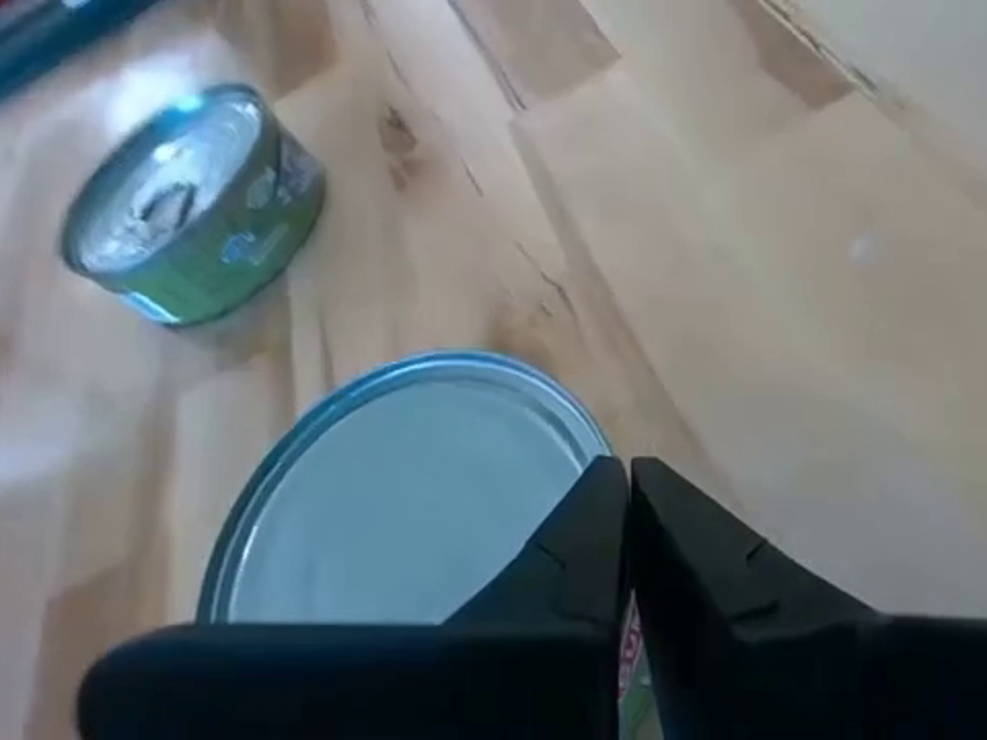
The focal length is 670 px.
Operator: Looking at the green-labelled tuna tin at (192, 214), how wide is it, in cm?
Robot: 7.5 centimeters
